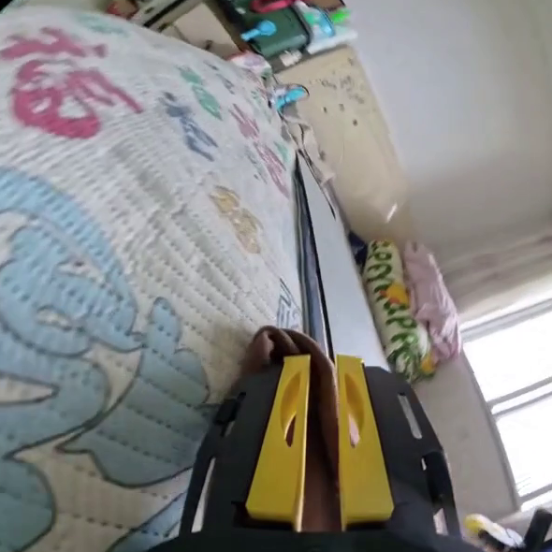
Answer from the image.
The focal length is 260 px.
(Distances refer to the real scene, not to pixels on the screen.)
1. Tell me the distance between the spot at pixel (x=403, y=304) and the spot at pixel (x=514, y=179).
About 1.96 m apart.
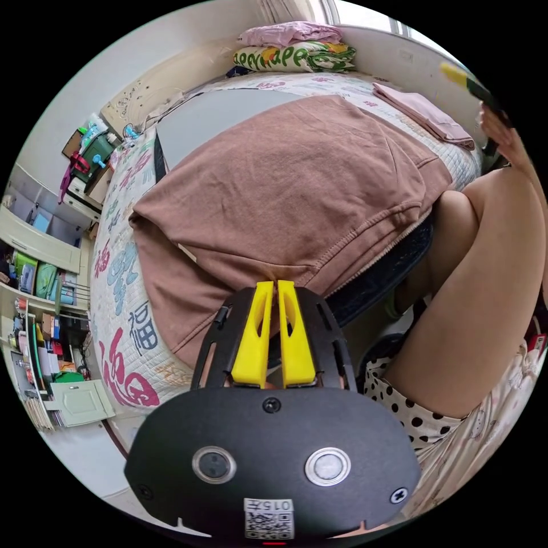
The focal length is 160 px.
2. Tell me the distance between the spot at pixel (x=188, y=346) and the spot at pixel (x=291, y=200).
About 0.26 m apart.
